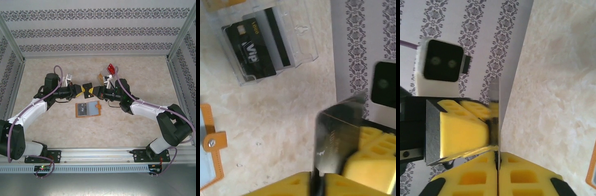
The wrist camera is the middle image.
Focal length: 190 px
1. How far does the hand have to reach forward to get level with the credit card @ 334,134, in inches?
Around 0.4 in to go.
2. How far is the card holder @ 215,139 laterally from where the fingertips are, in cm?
Should be 12.5 cm to the left.
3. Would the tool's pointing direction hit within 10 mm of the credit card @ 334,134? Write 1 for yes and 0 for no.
0
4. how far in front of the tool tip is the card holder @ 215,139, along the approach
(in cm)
It's 12.6 cm.
